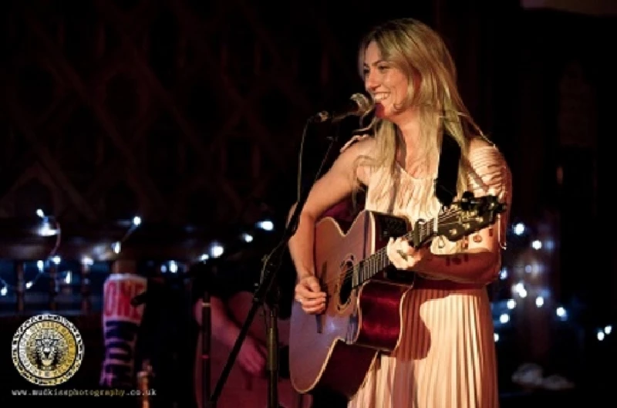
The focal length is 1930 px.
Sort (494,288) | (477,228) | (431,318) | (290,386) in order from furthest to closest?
(494,288) → (290,386) → (431,318) → (477,228)

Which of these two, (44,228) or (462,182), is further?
(44,228)

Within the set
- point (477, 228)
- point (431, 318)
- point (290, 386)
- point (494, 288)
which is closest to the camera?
point (477, 228)

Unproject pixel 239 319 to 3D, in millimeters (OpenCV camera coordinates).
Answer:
(-305, 512, 8531)

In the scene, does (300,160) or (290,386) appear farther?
(290,386)

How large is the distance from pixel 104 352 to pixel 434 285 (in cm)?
410

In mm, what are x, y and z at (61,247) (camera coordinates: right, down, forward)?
(-1107, 197, 8641)

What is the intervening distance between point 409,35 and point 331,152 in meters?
0.44

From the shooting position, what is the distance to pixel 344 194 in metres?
5.40

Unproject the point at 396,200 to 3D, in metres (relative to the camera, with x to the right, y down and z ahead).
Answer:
(0.21, -0.01, 4.65)

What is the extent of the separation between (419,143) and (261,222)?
4.11 metres

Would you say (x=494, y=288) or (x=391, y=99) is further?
(x=494, y=288)

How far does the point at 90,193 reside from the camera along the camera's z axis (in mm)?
8836

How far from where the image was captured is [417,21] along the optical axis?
15.5 ft

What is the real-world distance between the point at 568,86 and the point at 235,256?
96.9 inches

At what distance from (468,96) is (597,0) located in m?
1.08

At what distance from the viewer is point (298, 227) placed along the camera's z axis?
5.63 meters

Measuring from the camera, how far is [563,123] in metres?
10.3

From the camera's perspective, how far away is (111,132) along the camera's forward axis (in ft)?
29.2

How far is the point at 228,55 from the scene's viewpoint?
940 centimetres

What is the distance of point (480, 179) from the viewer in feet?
14.1

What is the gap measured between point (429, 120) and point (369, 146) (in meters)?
0.49

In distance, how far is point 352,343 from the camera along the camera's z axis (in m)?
4.71
